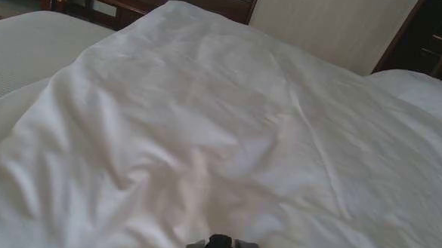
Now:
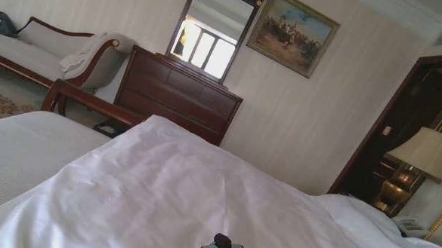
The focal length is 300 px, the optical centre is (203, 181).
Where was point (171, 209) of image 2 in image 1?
[226, 80]
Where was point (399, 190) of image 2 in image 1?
out of view
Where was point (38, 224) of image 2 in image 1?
[77, 90]
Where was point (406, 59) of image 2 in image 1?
out of view
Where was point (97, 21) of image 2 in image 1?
out of view
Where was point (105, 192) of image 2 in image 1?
[146, 62]
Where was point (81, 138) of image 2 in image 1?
[94, 35]
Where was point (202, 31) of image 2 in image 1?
out of view
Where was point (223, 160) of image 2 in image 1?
[261, 39]
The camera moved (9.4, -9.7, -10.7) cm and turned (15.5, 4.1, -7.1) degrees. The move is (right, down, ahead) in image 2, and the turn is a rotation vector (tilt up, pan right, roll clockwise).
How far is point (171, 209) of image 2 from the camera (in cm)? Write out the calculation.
Match in image 1: (226, 80)
Lens distortion: small
Without the rotation = (226, 80) rotated by (-15.5, -4.1, 7.1) degrees = (211, 167)
Shift in y = 167 - 209 = -42 px
Pixels from centre = 167 - 181 = -14 px
Depth = (focal length × move down - pixels from centre × move ahead) / shift = (300 × (-9.7) - (-14) × (-10.7)) / (-42) = (-2910 - 149.8) / (-42) = -3059.8 / (-42) = 72.9 cm
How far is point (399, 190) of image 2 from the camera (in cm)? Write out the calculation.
Match in image 1: out of view, so can't triangulate
Estimated depth ≈ 230.3 cm
